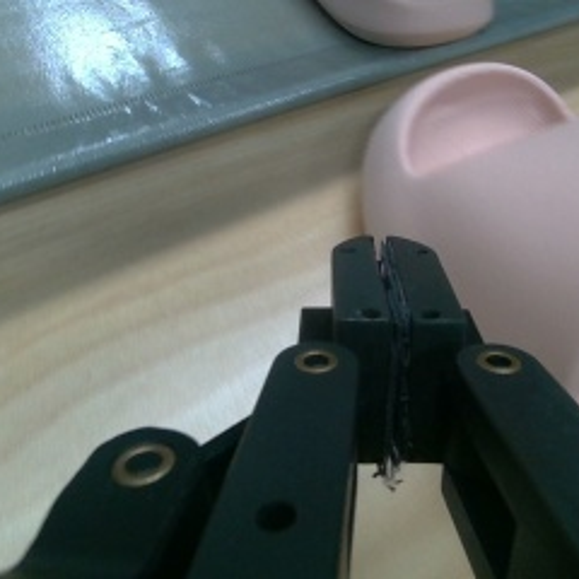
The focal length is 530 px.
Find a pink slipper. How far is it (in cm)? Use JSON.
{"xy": [433, 27], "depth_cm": 25.1}
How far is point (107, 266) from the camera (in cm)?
18.2
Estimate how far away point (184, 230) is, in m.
0.20
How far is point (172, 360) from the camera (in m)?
0.17
